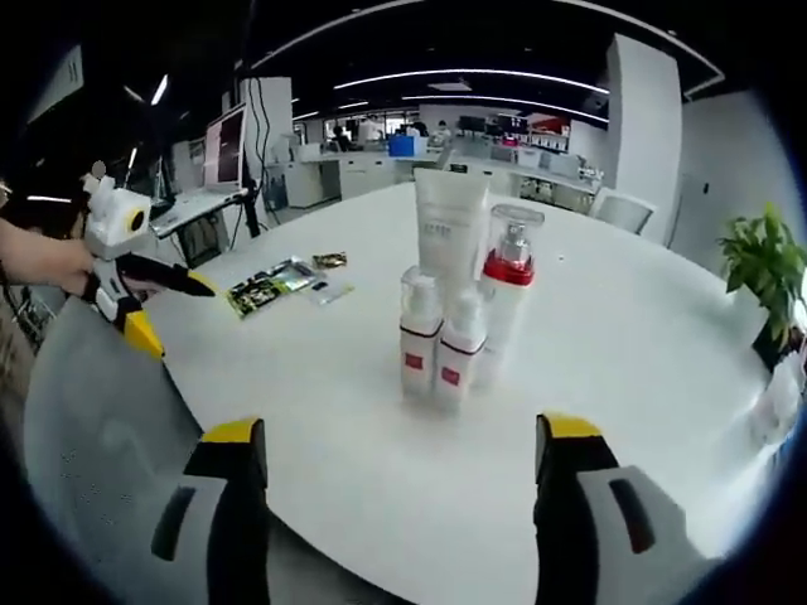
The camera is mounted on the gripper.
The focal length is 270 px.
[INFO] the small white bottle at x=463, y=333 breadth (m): 0.029
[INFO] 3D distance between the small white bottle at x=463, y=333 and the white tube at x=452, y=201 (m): 0.097
